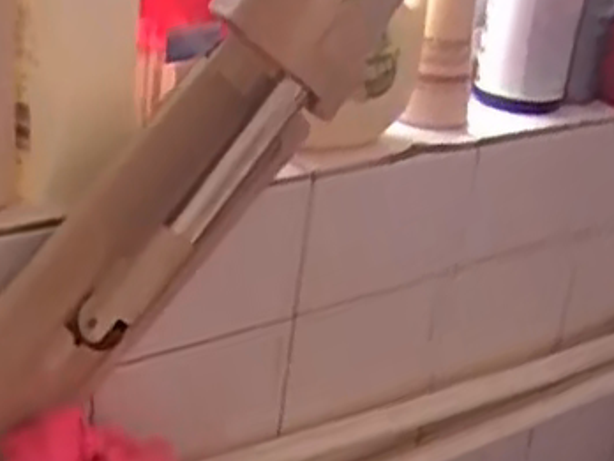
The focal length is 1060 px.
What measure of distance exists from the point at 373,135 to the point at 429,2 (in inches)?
3.57

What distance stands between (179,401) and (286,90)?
0.226 meters

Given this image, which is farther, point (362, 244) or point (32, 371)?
point (362, 244)

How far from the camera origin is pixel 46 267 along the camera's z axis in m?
0.532

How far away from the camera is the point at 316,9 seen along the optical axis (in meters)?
0.534

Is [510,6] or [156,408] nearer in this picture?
[156,408]

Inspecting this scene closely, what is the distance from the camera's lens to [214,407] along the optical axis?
0.692m

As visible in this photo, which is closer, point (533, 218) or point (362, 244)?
point (362, 244)

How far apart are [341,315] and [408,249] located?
0.066 m

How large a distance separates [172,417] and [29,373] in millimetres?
134

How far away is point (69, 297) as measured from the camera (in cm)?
55.0

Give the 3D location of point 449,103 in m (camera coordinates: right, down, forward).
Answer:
(0.098, -0.088, 0.748)

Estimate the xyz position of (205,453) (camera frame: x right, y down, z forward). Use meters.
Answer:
(-0.068, 0.148, 0.704)

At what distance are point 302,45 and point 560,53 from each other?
320mm

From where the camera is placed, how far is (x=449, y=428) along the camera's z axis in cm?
82.2

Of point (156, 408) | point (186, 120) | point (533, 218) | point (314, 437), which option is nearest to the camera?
point (186, 120)

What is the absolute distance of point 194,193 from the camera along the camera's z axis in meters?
0.561

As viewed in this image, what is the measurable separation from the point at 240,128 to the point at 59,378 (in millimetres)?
170

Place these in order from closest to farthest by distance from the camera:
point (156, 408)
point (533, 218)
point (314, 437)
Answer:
1. point (156, 408)
2. point (314, 437)
3. point (533, 218)

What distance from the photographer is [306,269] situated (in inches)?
27.14

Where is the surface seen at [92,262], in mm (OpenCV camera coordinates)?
(-112, 17, 550)

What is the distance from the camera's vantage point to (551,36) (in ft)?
2.554

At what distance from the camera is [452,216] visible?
29.81 inches
